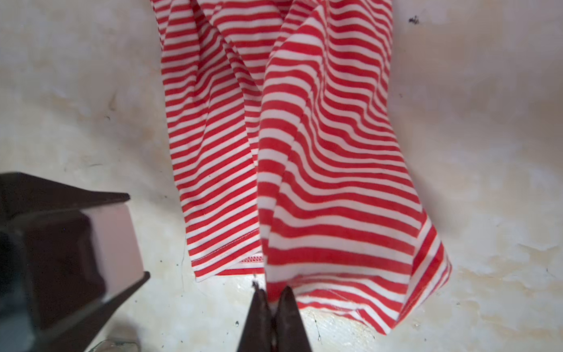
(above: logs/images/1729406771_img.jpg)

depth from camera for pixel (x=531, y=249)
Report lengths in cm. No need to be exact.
22 centimetres
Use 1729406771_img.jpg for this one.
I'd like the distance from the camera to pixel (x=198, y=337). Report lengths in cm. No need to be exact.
27 centimetres
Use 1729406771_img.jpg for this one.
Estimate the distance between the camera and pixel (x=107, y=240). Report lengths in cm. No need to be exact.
11 centimetres
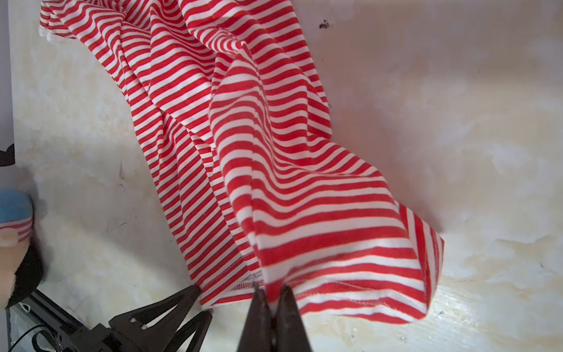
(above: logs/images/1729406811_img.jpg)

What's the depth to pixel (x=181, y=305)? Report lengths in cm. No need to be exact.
27 centimetres
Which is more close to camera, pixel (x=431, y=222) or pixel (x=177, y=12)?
pixel (x=431, y=222)
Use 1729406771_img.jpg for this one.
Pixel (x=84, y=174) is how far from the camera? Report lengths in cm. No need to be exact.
28 centimetres
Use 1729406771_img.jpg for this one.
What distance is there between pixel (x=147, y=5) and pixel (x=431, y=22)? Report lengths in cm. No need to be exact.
27 centimetres
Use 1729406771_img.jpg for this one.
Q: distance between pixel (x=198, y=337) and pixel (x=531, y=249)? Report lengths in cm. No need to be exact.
29 centimetres
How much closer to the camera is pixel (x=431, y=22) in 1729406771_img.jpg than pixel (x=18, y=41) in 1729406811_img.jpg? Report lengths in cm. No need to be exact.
18 centimetres
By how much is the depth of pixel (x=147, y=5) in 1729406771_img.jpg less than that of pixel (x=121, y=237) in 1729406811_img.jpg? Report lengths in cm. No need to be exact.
11 centimetres
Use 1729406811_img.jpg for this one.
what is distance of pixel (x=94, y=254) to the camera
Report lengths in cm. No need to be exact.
39 centimetres
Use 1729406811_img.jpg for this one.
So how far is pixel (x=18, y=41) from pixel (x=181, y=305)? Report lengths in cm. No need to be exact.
47 centimetres
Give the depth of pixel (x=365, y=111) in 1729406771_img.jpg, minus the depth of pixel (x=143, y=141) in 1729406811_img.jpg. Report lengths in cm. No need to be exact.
-9 centimetres
